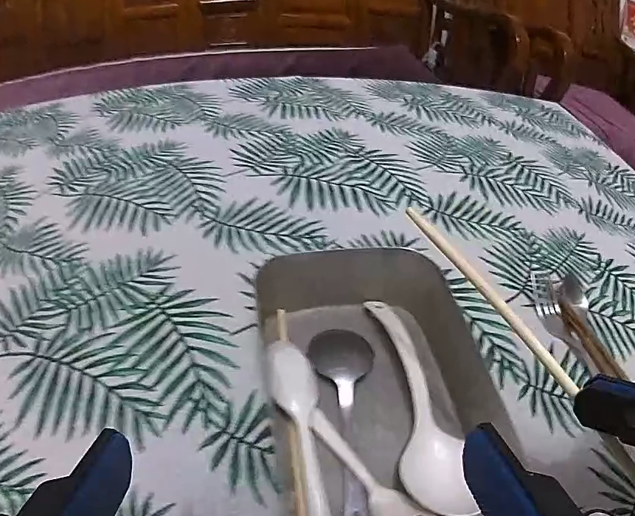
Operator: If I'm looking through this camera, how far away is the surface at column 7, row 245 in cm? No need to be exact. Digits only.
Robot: 36
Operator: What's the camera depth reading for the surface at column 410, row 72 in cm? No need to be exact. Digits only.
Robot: 112
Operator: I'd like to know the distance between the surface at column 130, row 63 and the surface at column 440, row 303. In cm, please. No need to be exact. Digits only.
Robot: 116
